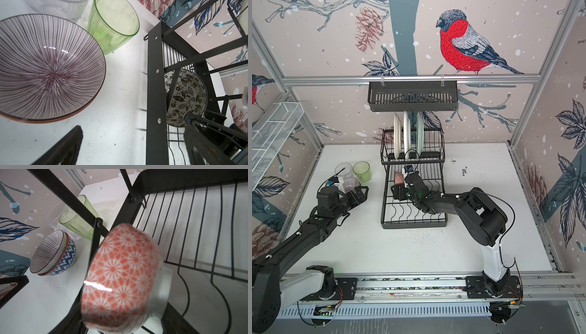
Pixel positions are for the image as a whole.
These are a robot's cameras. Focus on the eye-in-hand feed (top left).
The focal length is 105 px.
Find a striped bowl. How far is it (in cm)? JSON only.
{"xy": [40, 69], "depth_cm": 13.7}
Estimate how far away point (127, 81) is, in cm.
24.8
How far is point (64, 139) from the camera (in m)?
0.075
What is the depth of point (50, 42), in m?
0.143
